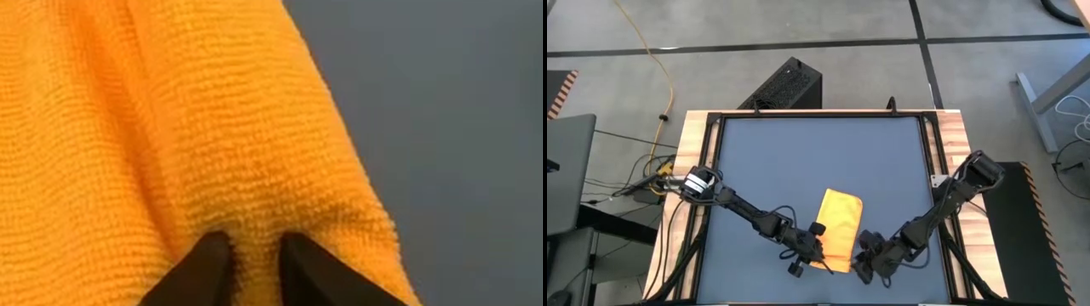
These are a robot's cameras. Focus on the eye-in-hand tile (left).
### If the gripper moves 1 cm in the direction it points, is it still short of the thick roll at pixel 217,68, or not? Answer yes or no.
Yes

